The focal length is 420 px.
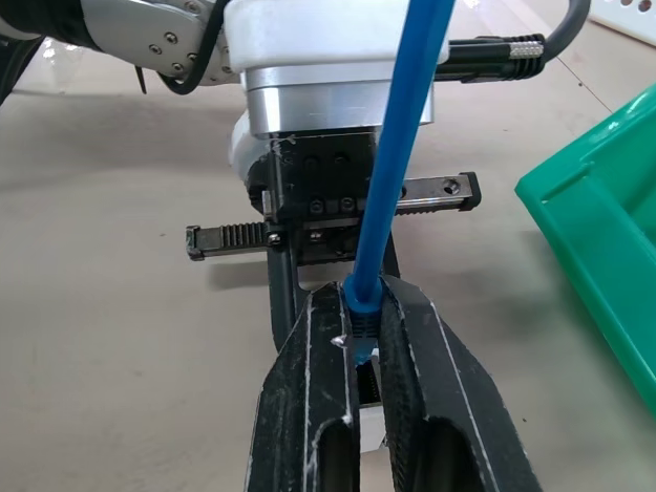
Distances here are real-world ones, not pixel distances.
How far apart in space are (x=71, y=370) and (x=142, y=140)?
13.2 centimetres

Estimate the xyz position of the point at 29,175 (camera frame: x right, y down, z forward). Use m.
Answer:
(-0.151, -0.036, 0.206)

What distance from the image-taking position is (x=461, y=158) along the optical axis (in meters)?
0.229

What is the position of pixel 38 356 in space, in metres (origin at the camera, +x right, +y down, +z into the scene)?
(-0.106, 0.040, 0.148)

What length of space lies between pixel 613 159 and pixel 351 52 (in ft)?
0.394

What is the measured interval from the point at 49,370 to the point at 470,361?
0.148 metres

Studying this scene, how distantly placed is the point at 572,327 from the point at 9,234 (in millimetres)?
245

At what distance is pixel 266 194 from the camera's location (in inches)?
5.08

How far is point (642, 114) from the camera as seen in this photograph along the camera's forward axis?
147mm

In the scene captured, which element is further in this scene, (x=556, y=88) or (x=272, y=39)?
(x=556, y=88)

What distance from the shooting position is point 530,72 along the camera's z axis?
12.4cm

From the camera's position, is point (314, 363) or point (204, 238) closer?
point (314, 363)

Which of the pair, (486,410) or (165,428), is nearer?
(486,410)

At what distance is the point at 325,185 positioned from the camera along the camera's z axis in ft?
0.405

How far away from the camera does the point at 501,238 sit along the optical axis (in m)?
0.195

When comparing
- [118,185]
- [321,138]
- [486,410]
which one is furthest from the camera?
[118,185]

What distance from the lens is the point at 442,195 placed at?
0.482 feet

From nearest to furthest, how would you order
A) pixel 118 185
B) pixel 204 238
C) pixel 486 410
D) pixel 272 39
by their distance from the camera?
pixel 486 410
pixel 272 39
pixel 204 238
pixel 118 185

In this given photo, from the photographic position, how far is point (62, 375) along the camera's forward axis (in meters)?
0.144

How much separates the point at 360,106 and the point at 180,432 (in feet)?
0.384

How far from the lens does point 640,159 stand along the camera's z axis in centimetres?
16.0

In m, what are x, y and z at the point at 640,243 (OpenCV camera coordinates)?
(0.110, -0.001, 0.146)

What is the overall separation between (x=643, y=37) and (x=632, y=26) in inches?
0.51
